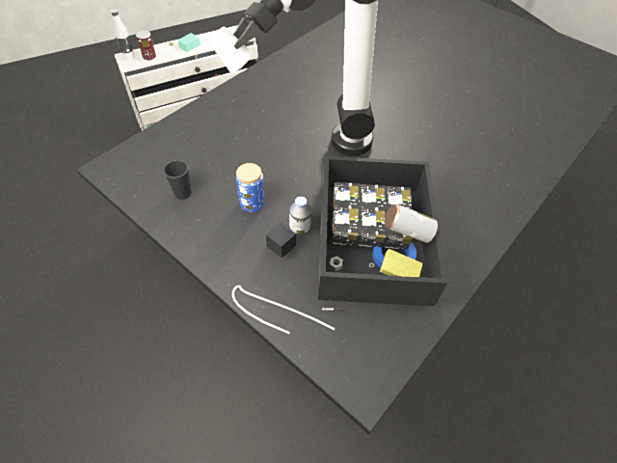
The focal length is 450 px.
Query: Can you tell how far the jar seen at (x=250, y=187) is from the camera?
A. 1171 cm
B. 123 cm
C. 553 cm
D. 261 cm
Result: B.
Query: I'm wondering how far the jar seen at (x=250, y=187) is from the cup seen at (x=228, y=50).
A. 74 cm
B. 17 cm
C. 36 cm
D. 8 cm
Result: C.
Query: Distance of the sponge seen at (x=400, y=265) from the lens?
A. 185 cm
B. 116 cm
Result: B.
